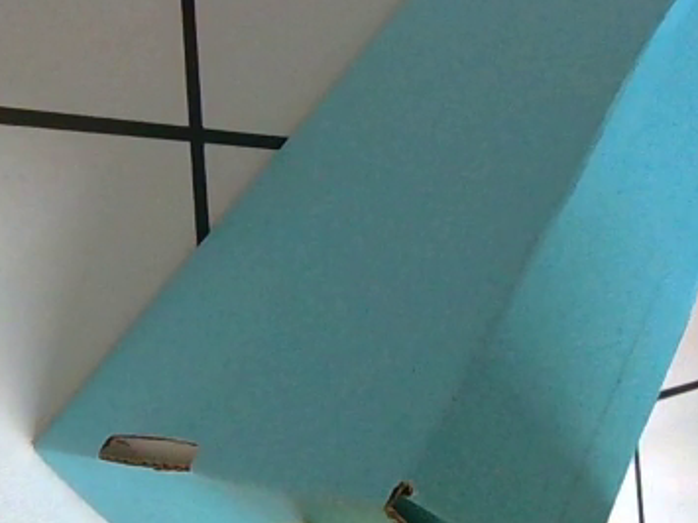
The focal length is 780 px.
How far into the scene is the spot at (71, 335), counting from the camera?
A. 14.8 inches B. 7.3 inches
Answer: B
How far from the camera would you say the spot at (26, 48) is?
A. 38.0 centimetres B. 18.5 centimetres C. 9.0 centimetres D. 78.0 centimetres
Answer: B
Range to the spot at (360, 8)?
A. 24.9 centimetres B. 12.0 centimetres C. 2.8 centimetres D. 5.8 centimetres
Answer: A
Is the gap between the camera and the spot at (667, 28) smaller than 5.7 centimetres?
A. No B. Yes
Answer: A
